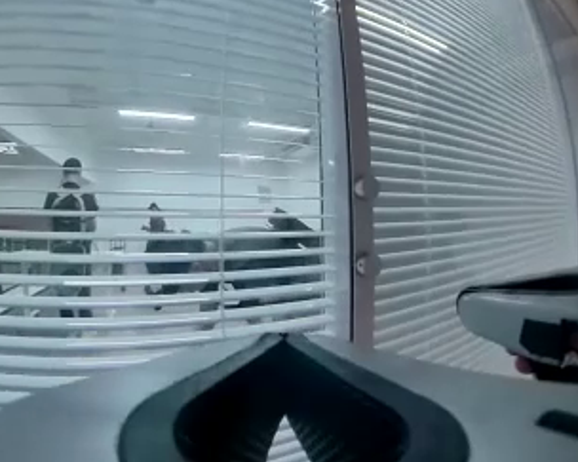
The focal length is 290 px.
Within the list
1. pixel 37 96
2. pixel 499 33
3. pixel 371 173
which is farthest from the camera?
pixel 499 33

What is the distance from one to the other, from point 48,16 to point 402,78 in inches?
19.02

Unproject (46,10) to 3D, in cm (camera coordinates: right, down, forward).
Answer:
(-26.9, -23.7, 20.2)

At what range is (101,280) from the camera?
0.816 ft

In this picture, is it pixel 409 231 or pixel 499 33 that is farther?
pixel 499 33

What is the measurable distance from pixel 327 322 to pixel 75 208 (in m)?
0.304

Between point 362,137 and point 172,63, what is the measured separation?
0.811 feet

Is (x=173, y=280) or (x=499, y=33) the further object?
(x=499, y=33)

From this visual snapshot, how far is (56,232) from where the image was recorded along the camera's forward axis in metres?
0.227

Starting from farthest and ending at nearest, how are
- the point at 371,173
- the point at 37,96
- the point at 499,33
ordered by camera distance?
the point at 499,33, the point at 371,173, the point at 37,96

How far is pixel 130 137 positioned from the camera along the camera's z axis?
0.835ft

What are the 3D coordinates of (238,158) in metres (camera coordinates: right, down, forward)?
(-0.055, -0.078, 0.301)

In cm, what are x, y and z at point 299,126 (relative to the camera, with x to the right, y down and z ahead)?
(1.3, -12.6, 33.0)

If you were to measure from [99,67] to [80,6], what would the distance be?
8.8cm

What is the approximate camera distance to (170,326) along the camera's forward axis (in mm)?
274

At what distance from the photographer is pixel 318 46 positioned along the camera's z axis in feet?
1.111

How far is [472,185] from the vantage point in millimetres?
462

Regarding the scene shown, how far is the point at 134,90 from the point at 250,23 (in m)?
0.168

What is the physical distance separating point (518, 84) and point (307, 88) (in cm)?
64.4

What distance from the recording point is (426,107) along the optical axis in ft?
1.373

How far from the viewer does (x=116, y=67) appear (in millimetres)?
243

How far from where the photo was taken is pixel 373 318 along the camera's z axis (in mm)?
366

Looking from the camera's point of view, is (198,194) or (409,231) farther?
(409,231)
